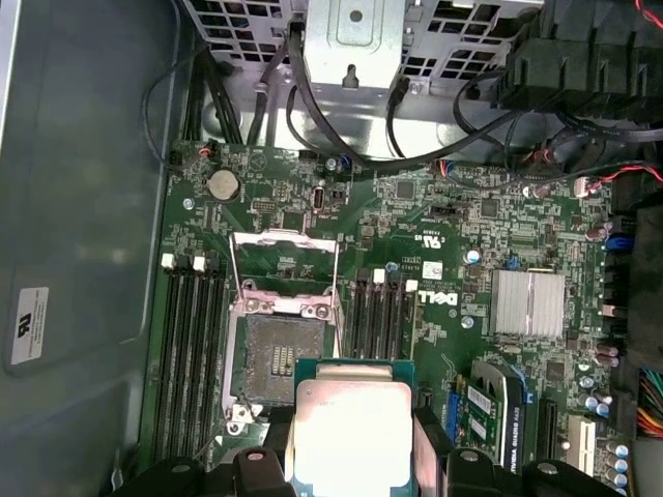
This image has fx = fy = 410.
Operator: farther from camera: the silvery cpu at column 351, row 429 or the green motherboard at column 435, row 273?
Robot: The green motherboard
Operator: Give me the range from the camera to the point at column 176, row 205. A rough figure will do.
Robot: 11 inches
Operator: Camera-to-open socket at column 277, row 357 range? A rough figure will do.
Robot: 11 inches
Operator: Could you figure out which of the point at column 234, row 333 and the point at column 83, row 339 is farther away?
Robot: The point at column 234, row 333
Operator: What's the z-distance of the point at column 426, row 158 from the camera? A rough figure will do.
Robot: 11 inches
